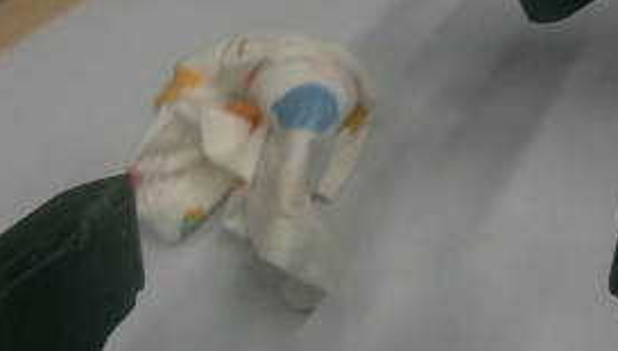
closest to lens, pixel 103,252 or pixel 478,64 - Pixel 103,252
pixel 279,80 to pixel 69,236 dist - 14.6 cm
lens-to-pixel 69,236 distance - 7.0 cm
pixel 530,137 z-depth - 25.0 cm
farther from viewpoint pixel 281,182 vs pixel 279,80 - Pixel 279,80
